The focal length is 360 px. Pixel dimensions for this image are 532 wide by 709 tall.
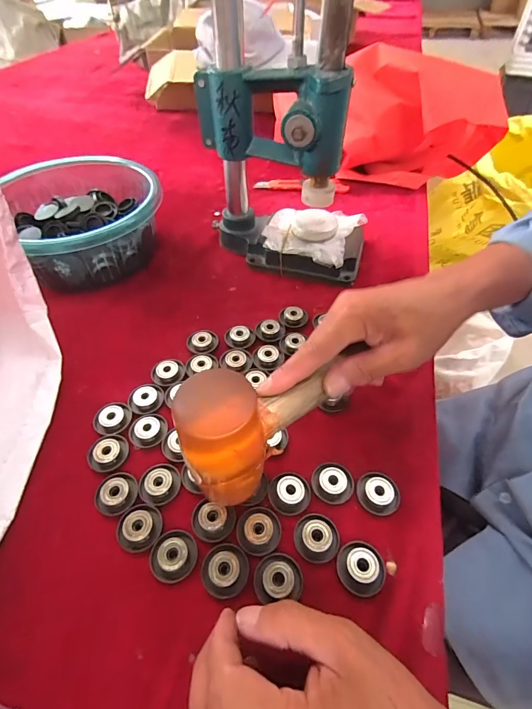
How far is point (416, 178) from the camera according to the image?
0.61 metres

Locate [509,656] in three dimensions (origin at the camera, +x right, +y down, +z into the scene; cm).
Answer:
(20.8, 25.8, 30.6)

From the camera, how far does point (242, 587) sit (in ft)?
0.81

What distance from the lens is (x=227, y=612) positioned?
0.703 feet

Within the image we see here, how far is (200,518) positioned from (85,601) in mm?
90

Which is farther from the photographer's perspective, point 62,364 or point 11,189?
point 11,189

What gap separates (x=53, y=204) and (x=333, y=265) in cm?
37.8

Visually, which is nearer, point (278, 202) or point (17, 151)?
point (278, 202)

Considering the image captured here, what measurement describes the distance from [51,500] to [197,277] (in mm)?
303

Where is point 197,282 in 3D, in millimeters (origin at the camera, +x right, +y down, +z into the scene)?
(-91, -95, 472)

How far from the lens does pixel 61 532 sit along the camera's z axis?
0.27m

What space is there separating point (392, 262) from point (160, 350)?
32.8 centimetres

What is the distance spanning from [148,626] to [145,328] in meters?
0.28

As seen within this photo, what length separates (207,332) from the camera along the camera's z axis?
1.301ft

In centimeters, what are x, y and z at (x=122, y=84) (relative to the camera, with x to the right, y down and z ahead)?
(-40.9, -77.1, 102.2)

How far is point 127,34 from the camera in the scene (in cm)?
109.1

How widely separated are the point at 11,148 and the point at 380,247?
2.639 ft

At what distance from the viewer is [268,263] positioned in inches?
18.51

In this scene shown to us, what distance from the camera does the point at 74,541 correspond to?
0.882 feet

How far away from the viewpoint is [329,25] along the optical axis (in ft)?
1.03

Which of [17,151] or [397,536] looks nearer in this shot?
[397,536]

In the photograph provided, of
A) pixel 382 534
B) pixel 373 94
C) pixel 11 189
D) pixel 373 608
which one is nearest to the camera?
pixel 373 608

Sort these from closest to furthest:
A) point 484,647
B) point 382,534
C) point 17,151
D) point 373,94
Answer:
point 382,534, point 484,647, point 373,94, point 17,151
